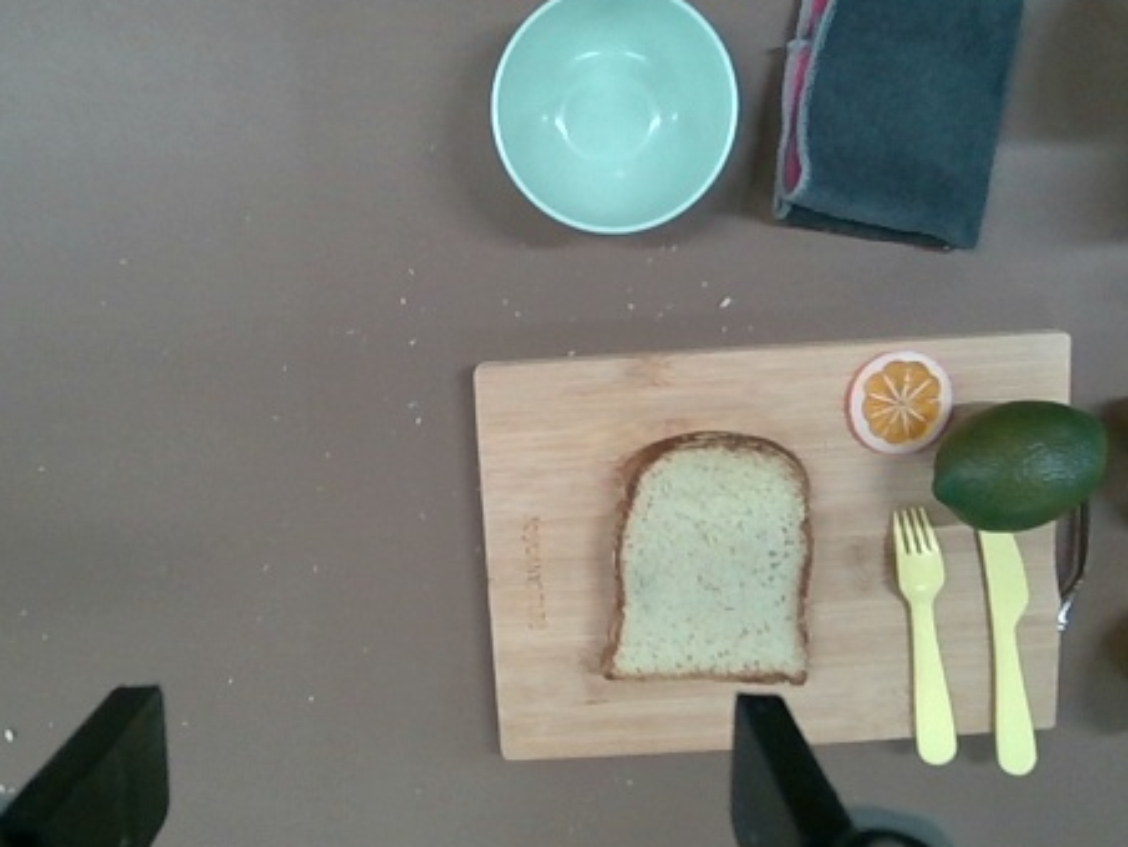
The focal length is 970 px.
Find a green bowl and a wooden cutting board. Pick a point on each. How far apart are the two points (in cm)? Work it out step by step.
Green bowl: pixel (611, 80), depth ≈ 49.9 cm
Wooden cutting board: pixel (556, 422), depth ≈ 53.6 cm
Gap across the image ≈ 18.1 cm
Depth gap = 53.6 - 49.9 = 3.7 cm
Straight-line distance = sqrt(gap across the image^2 + depth gap^2) = sqrt(18.1^2 + 3.7^2) = 18.5 cm
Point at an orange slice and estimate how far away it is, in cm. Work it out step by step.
Pixel: (900, 397)
Opposite edges: (847, 402), (952, 402)
Size in the image = 952 - 847 = 105 px
Physical size ≈ 5.7 cm
Distance = focal length * physical size / size in the image = 970 * 5.7 / 105 = 52.7 cm
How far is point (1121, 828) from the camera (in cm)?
58.7
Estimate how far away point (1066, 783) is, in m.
0.582
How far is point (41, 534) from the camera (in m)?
0.564
